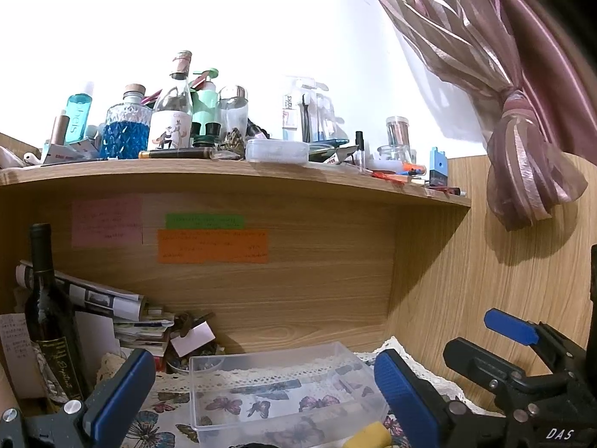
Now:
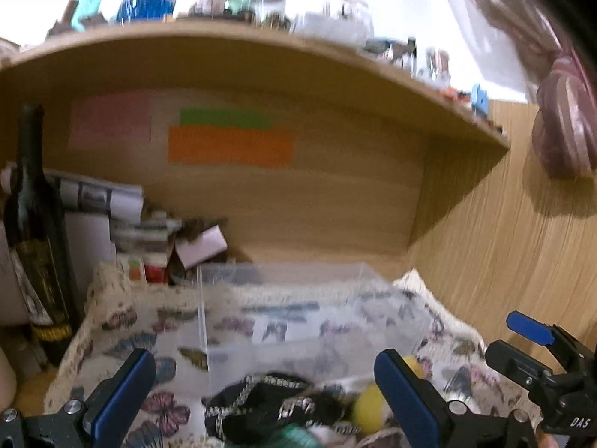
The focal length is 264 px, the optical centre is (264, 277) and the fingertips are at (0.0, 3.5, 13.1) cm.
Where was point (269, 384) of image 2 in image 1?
out of view
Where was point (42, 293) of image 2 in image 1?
[61, 380]
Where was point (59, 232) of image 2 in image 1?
[73, 331]
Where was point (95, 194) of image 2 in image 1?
[100, 298]
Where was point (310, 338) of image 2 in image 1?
[290, 413]
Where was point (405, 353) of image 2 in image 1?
[375, 419]
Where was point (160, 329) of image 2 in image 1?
[161, 410]
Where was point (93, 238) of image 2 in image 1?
[100, 333]
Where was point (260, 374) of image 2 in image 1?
[241, 445]
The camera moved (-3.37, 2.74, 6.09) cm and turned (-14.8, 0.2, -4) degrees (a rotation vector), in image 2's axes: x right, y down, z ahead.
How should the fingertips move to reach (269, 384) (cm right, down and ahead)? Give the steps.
Same point in image 1: out of view, so can't triangulate
Depth ≈ 19.4 cm
Right of the camera ≈ 0.4 cm
Down from the camera ≈ 8.4 cm
Offset = (right, down, depth) - fingertips = (0.4, 8.4, 19.4) - (0.0, 3.5, 13.1) = (0.4, 4.9, 6.3) cm
Between the fingers? no
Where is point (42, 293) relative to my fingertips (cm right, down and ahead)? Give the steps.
Same point in image 1: (61, 380)
Lens distortion: too large to triangulate
Depth ≈ 19.2 cm
Right of the camera ≈ -22.0 cm
Down from the camera ≈ 1.6 cm
Offset = (right, down, depth) - fingertips = (-22.0, 1.6, 19.2) - (0.0, 3.5, 13.1) = (-22.0, -1.9, 6.1) cm
Between the fingers? no
